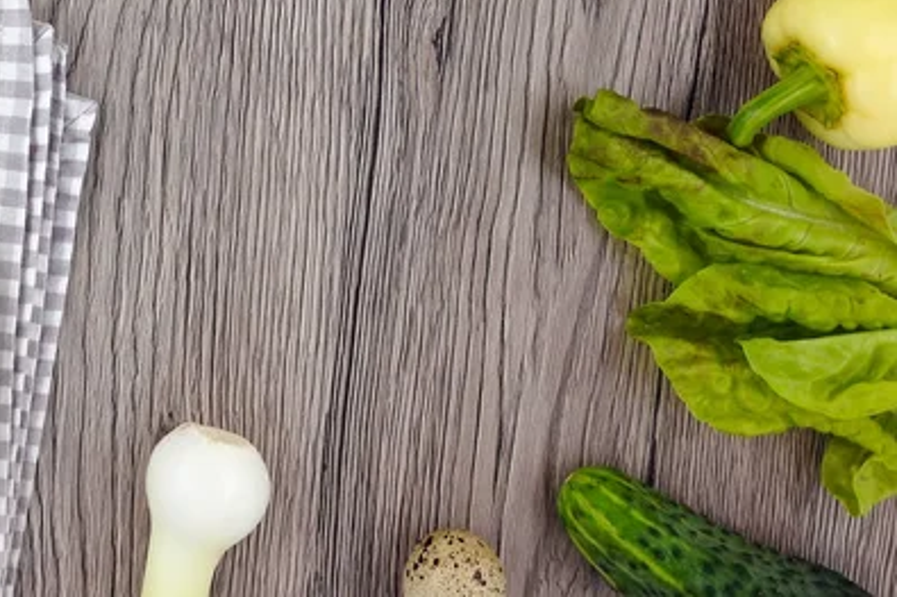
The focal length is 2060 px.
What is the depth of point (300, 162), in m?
0.551
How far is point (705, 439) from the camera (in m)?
0.552
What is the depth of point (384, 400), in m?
0.550
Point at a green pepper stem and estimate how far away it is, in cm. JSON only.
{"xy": [780, 103], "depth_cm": 52.5}
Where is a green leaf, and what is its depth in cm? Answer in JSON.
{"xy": [716, 377], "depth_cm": 53.6}
